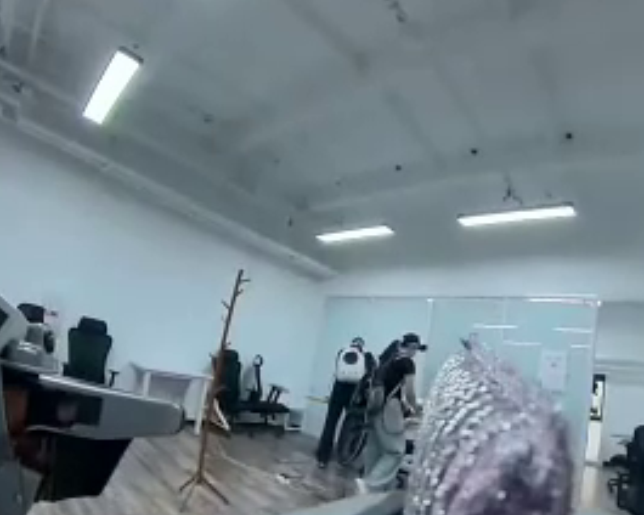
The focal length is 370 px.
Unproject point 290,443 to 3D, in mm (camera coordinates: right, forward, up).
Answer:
(-530, 4703, -2458)

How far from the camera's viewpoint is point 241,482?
115.67 inches

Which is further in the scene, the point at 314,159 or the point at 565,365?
the point at 314,159

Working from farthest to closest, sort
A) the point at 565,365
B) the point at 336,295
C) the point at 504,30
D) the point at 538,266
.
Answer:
1. the point at 336,295
2. the point at 538,266
3. the point at 565,365
4. the point at 504,30

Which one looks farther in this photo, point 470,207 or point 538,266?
point 470,207

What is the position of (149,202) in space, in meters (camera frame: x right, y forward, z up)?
(-2.266, 4.987, 0.734)

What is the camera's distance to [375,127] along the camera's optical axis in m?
3.947

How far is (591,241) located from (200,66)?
4629mm

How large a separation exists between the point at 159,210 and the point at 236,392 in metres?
2.660

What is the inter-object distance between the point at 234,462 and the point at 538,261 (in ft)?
13.398

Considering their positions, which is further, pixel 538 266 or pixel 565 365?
pixel 538 266

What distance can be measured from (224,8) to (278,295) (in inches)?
155.16

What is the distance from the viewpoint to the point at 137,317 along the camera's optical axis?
4.657 m

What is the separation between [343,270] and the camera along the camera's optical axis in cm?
619.7

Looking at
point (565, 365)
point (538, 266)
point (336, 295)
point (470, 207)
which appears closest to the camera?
point (565, 365)

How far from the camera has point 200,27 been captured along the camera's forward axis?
3258mm

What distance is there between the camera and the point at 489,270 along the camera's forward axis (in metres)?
4.331

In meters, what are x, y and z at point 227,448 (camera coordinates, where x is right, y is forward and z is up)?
(-1.177, 3.985, -2.100)

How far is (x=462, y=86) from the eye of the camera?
3048mm

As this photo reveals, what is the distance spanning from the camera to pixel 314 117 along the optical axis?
4089 millimetres

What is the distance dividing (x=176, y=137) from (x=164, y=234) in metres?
1.239

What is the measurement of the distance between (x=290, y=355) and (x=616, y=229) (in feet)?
16.303

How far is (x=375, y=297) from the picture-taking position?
17.905ft
